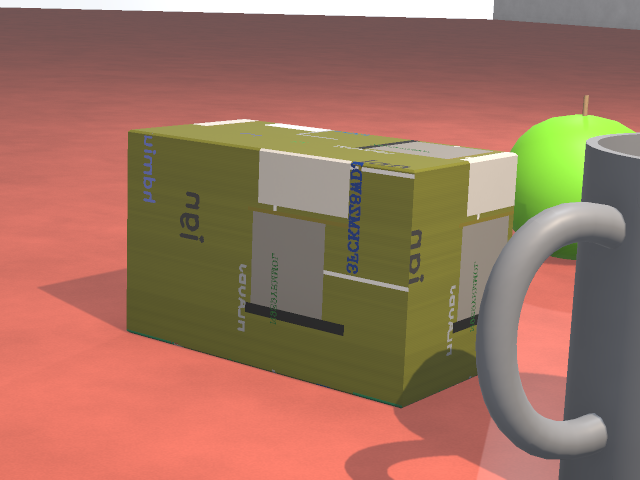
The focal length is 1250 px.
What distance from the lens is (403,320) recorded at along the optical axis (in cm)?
39.7

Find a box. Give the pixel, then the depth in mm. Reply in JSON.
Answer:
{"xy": [316, 251], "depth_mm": 415}

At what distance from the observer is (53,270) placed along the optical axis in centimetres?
57.3

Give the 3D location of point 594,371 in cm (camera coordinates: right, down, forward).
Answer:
(7.0, 3.4, 31.9)

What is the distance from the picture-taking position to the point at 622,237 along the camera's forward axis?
1.003 feet

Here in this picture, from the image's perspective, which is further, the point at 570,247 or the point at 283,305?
the point at 570,247

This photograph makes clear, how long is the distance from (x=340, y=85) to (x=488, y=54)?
1032 mm

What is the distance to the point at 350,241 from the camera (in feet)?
1.33

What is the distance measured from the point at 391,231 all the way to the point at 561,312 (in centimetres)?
16.3

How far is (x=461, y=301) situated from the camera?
1.386ft

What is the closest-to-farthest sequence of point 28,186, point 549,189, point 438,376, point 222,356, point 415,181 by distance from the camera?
point 415,181
point 438,376
point 222,356
point 549,189
point 28,186

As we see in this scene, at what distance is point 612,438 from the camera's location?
315 millimetres

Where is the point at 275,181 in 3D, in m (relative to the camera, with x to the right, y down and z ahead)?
(-0.015, -0.020, 0.422)

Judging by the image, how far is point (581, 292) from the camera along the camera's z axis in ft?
1.07

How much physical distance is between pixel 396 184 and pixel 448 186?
2.2cm

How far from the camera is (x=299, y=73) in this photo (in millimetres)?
1876

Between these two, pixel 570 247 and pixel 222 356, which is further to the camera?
pixel 570 247
